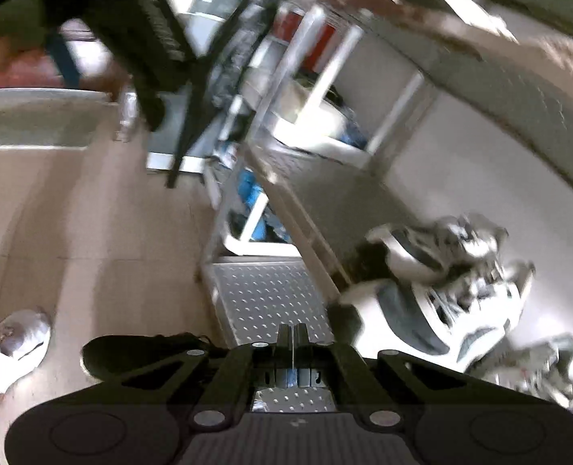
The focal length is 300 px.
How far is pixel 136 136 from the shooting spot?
949 mm

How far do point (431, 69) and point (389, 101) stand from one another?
0.369 ft

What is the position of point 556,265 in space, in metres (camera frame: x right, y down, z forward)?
(0.357, 0.035, 0.280)

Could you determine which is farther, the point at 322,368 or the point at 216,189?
the point at 216,189

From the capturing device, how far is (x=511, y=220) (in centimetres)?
34.5

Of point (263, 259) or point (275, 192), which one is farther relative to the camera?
point (263, 259)

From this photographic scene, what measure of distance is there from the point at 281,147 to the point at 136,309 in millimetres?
370

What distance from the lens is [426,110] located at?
47.5 centimetres

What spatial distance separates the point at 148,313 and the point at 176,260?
0.154 metres

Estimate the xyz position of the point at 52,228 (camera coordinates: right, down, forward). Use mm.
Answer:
(-508, -19, 510)

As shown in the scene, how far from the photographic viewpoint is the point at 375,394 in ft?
0.196

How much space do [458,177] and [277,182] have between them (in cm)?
30.1

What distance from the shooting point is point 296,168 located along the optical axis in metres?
0.398

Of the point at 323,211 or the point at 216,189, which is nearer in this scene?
the point at 323,211

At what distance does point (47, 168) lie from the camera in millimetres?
635

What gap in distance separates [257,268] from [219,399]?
1.847ft

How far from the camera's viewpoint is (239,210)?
0.655 m

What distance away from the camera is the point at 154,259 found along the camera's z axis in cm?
58.6

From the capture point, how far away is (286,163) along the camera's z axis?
0.398 meters

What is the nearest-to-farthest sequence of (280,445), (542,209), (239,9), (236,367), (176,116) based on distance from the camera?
(280,445) → (236,367) → (542,209) → (239,9) → (176,116)

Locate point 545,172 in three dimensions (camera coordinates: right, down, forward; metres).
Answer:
(0.357, -0.094, 0.299)

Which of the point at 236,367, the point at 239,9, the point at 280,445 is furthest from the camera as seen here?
the point at 239,9

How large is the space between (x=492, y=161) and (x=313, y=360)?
0.442 m
